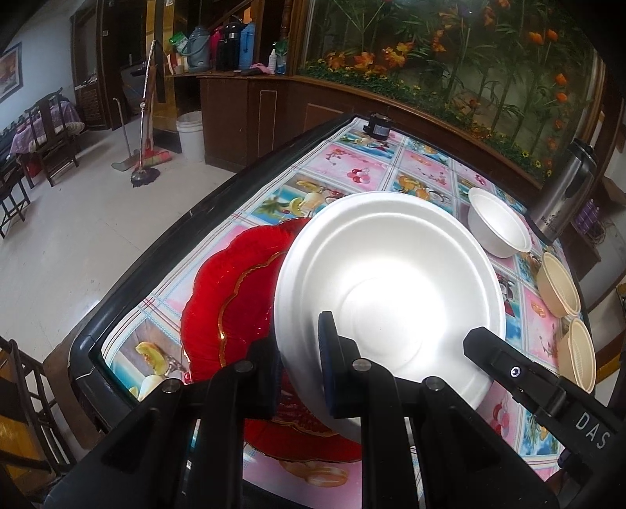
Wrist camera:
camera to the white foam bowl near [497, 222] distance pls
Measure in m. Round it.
0.34 metres
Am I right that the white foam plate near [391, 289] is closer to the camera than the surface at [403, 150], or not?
Yes
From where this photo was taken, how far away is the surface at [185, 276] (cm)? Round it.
22 centimetres
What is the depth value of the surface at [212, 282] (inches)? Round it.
7 inches
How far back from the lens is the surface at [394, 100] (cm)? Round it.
103 centimetres
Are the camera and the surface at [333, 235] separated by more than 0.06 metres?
Yes
